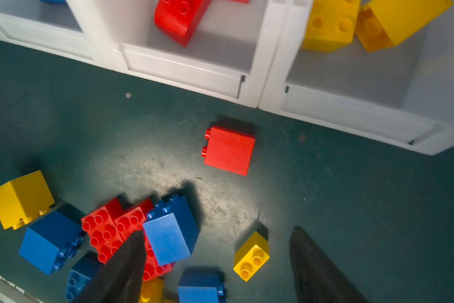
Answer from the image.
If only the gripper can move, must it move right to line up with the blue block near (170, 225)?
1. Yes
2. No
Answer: 2.
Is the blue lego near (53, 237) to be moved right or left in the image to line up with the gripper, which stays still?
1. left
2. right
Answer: 2.
